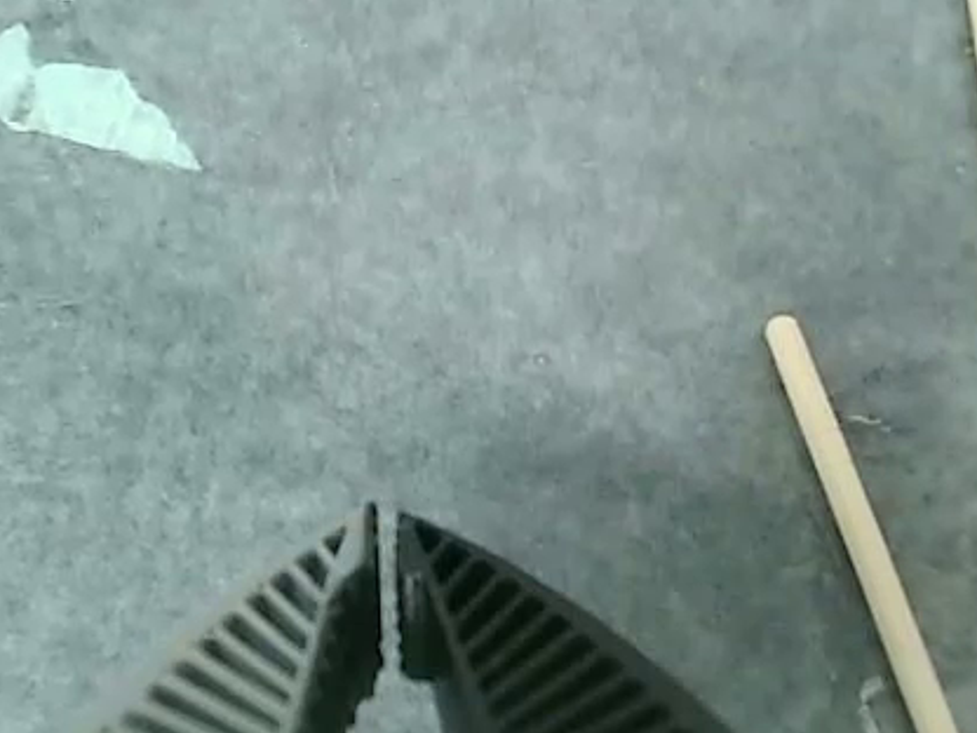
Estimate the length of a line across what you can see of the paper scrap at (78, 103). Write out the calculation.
Real size ≈ 1.2 cm
Edges: (61, 140), (96, 66)
Size in the image = √((96 - 61)² + (140 - 66)²) = 82 px
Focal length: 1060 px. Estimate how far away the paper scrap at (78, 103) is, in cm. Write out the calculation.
Distance from the camera = focal length × real size / size in the image = 1060 × 1.2 / 82 = 15.5 cm
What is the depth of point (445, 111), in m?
0.162
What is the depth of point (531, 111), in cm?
16.3
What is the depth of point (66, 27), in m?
0.160
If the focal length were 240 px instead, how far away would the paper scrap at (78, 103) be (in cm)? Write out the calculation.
Distance from the camera = focal length × real size / size in the image = 240 × 1.2 / 82 = 3.5 cm
